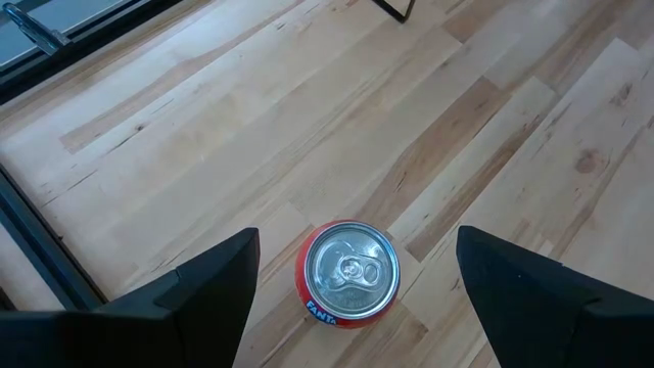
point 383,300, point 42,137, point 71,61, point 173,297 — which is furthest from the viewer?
point 71,61

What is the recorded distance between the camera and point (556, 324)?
0.212 ft

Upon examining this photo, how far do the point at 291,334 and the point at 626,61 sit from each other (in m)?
0.529

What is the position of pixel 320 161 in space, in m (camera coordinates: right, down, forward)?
(-0.010, -0.027, 0.342)

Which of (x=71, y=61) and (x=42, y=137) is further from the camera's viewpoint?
(x=71, y=61)

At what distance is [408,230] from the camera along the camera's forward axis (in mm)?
325

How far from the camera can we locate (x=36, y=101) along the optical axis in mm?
338

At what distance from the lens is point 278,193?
0.327 m

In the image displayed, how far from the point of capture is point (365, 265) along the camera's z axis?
19.1cm

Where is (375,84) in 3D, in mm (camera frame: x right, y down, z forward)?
(53, -118, 380)

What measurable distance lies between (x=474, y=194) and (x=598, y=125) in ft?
0.627

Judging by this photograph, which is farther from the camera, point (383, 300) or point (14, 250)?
point (14, 250)

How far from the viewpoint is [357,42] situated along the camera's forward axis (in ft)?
1.310

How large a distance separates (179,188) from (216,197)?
0.037 m

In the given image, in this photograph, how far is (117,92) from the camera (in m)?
0.349

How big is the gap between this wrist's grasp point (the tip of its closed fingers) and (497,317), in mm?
44

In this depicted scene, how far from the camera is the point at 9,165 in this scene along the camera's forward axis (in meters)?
0.314

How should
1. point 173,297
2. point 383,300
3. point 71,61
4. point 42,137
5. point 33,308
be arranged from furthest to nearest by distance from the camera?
point 71,61, point 42,137, point 33,308, point 383,300, point 173,297

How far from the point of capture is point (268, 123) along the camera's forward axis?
1.154 feet

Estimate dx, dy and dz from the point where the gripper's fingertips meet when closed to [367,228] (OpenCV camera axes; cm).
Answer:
(1.2, 0.6, 8.9)

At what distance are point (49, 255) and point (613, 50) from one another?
26.57 inches

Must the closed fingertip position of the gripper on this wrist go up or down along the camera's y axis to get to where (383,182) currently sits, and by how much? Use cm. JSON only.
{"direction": "up", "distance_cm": 2.4}

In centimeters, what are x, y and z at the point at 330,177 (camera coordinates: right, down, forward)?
(0.1, -1.0, 33.7)

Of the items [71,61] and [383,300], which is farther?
[71,61]

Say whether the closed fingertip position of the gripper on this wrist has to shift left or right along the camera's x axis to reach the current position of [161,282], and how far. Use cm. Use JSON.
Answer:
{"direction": "left", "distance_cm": 4.6}

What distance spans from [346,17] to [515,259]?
40.4 centimetres

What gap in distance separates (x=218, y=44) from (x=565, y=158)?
416 mm
